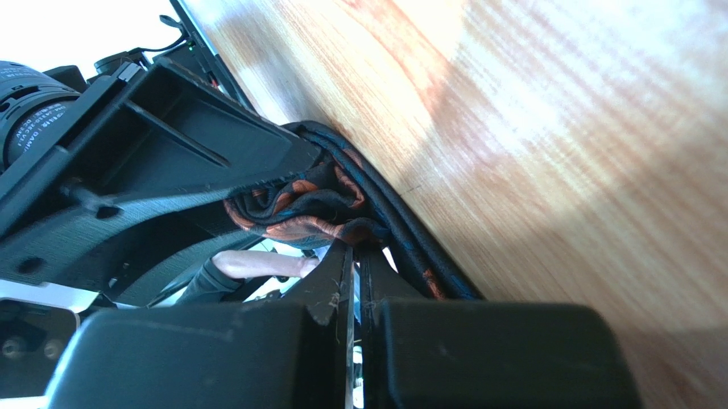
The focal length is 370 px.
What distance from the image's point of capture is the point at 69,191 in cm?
13.4

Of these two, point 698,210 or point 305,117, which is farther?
point 305,117

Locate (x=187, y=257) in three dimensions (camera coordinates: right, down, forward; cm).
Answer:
(-8.6, 2.7, 18.2)

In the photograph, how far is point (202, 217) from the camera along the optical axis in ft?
0.588

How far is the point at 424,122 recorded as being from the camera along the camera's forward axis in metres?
0.074

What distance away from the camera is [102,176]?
0.474ft

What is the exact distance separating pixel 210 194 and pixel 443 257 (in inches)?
3.48

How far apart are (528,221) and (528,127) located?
1.8 cm

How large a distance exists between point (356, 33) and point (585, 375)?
73 millimetres

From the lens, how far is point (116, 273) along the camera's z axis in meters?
0.177

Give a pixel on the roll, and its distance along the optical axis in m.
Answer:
[300,209], 0.131 m

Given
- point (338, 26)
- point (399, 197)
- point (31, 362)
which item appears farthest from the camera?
point (31, 362)

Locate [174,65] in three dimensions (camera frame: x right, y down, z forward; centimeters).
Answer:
(-7.7, -5.8, 15.1)

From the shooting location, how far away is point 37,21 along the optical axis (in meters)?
0.634

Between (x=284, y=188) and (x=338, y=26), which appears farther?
(x=284, y=188)

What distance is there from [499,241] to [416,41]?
0.041m

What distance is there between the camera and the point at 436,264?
10.2 cm

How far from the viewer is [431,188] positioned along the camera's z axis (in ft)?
0.292
